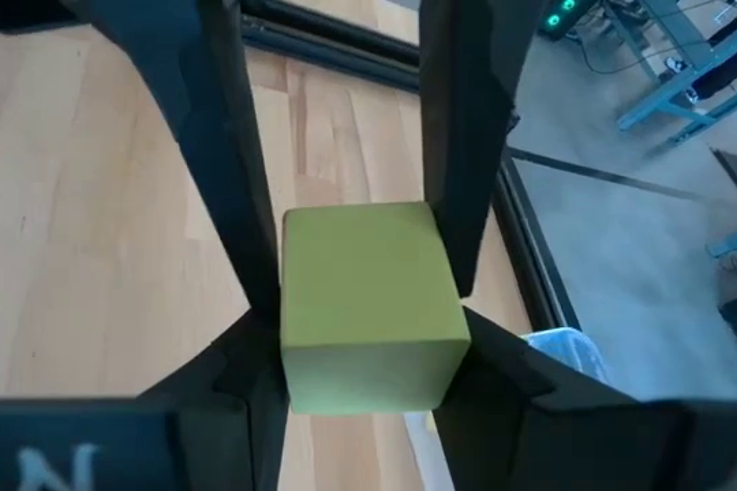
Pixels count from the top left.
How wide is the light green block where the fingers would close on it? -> roughly 0.030 m
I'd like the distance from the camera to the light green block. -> roughly 0.073 m
